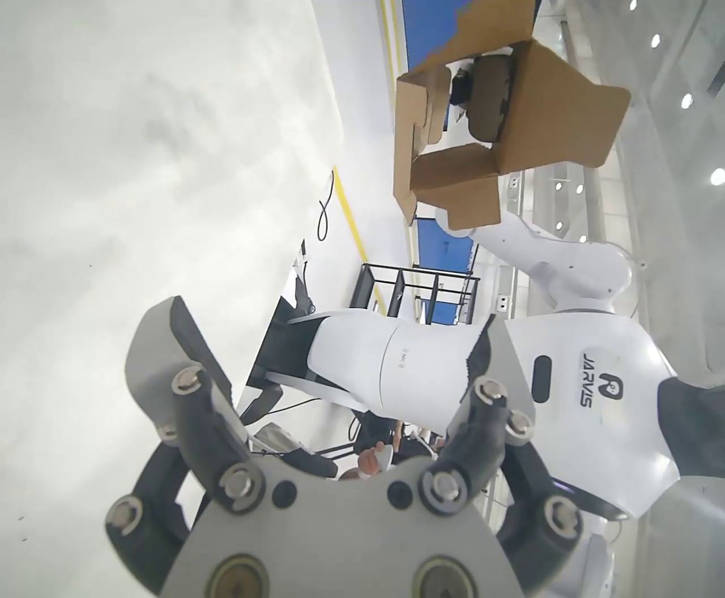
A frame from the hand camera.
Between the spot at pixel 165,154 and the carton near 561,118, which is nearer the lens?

the carton near 561,118

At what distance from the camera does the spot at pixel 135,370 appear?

7.8 centimetres

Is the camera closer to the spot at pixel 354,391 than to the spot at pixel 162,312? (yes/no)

no

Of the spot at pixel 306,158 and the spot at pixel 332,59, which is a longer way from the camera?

the spot at pixel 332,59

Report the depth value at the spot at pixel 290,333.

94.1 centimetres

